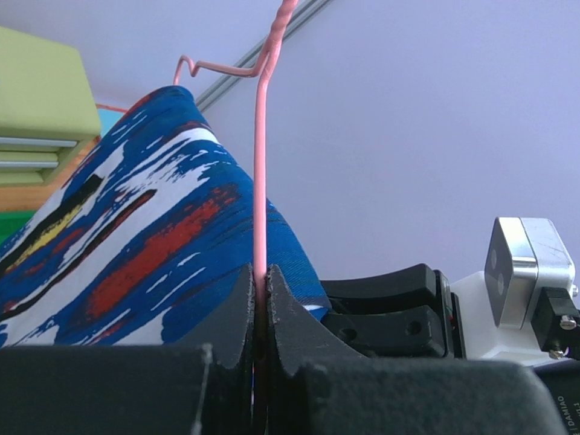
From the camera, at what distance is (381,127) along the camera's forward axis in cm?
87.5

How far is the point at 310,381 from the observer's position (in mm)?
36

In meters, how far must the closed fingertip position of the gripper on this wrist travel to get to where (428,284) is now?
0.108

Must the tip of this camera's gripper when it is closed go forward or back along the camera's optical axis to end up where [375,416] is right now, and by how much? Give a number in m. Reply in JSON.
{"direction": "back", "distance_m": 0.118}

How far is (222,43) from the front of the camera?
91.0 centimetres

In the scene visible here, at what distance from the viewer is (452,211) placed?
0.817m

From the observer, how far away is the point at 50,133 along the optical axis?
1.758ft

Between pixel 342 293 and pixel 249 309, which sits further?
pixel 342 293

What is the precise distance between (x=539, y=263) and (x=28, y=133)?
586 mm

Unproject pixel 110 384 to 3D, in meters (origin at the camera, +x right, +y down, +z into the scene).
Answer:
(-0.015, 0.014, 0.031)

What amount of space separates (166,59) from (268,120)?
0.284 m

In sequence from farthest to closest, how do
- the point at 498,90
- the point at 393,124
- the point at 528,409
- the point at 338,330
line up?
1. the point at 393,124
2. the point at 498,90
3. the point at 338,330
4. the point at 528,409

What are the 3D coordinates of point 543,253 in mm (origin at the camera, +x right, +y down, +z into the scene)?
(114, 16, 183)

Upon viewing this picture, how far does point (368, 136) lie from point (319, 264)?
12.59 inches

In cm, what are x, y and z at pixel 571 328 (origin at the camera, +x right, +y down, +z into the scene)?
(12.1, 4.8, 17.5)

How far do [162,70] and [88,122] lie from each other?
37.9 centimetres

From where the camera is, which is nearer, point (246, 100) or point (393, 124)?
point (393, 124)

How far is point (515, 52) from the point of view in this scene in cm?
75.3

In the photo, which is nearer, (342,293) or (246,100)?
(342,293)

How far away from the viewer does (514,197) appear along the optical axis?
2.511 ft

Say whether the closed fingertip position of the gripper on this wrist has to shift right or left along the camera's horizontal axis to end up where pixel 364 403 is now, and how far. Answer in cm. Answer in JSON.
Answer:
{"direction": "right", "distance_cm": 1.7}

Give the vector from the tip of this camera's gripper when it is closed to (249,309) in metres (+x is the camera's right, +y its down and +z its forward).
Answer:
(0.001, 0.003, -0.051)

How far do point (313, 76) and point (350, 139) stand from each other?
0.598ft

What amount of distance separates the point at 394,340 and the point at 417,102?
0.743 m

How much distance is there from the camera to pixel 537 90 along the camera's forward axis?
74.0 cm

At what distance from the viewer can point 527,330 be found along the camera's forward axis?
0.631 ft

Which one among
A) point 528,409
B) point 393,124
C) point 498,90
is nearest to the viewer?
point 528,409
